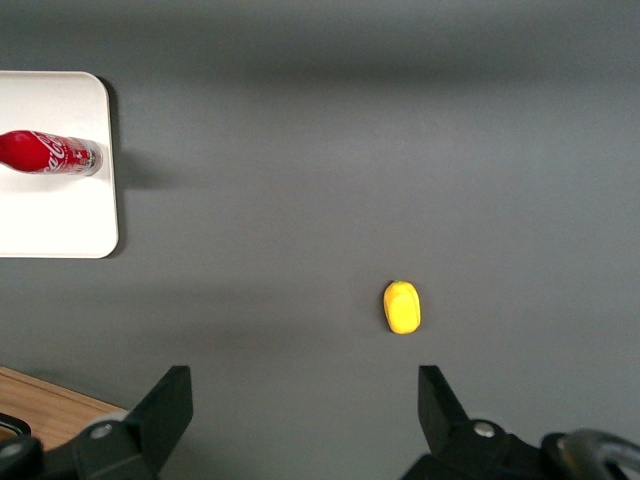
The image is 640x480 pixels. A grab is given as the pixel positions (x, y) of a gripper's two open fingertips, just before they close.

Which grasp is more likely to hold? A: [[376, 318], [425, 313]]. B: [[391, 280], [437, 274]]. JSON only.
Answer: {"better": "A", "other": "slips"}

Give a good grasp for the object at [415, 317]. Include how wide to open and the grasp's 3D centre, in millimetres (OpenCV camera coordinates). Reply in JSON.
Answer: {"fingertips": [[376, 306], [422, 301]], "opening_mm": 69, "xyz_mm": [112, 96, 580]}

